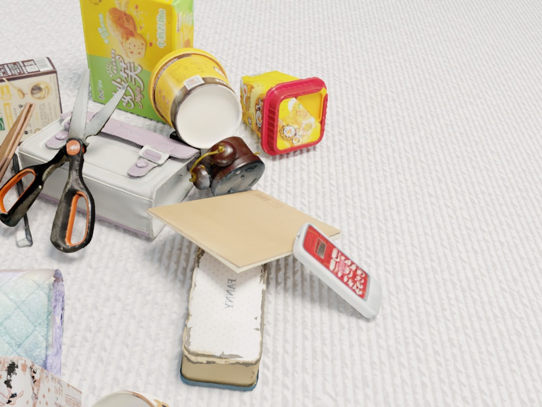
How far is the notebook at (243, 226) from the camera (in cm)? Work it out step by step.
Edge pixels: (148, 210), (338, 236)
Real span ≈ 23.8 cm
Span in pixels = sqrt((338 - 148)^2 + (236 - 210)^2) = 192 px
Focal length ≈ 560 px
Depth = focal length * real span / span in pixels = 560 * 23.8 / 192 = 69.4 cm
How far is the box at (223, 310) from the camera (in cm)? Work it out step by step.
Edge pixels: (208, 253), (191, 384)
Real span ≈ 14.7 cm
Span in pixels = sqrt((208 - 191)^2 + (384 - 253)^2) = 132 px
Depth = focal length * real span / span in pixels = 560 * 14.7 / 132 = 62.4 cm
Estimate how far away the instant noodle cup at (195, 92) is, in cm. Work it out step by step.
Edge pixels: (169, 53), (218, 142)
Real span ≈ 14.1 cm
Span in pixels = sqrt((218 - 169)^2 + (142 - 53)^2) = 102 px
Depth = focal length * real span / span in pixels = 560 * 14.1 / 102 = 77.4 cm
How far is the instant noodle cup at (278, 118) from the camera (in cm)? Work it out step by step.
Edge pixels: (241, 106), (327, 106)
Real span ≈ 13.7 cm
Span in pixels = 327 - 241 = 86 px
Depth = focal length * real span / span in pixels = 560 * 13.7 / 86 = 89.2 cm
